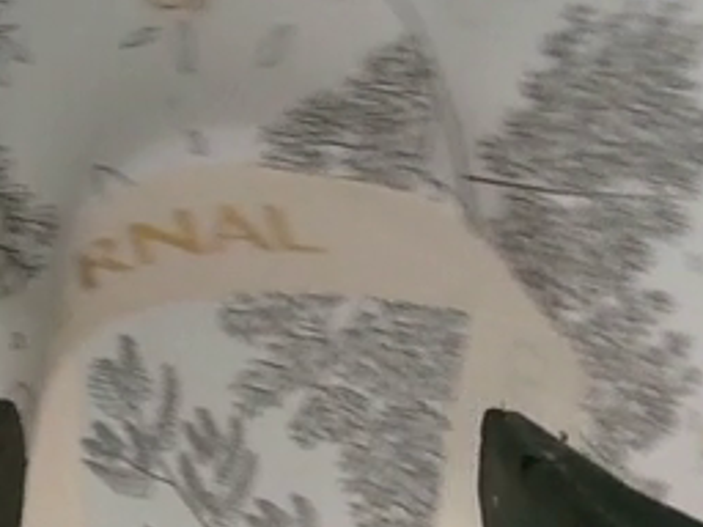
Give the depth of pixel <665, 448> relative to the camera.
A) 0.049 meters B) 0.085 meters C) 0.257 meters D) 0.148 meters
C
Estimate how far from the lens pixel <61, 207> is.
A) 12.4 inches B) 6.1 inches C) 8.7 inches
B
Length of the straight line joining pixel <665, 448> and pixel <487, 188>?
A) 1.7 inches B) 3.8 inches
B
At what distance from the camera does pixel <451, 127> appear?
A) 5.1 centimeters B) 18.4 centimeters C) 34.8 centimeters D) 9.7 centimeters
B
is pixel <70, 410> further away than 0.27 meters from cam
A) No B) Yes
A
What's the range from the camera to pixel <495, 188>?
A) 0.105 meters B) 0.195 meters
B
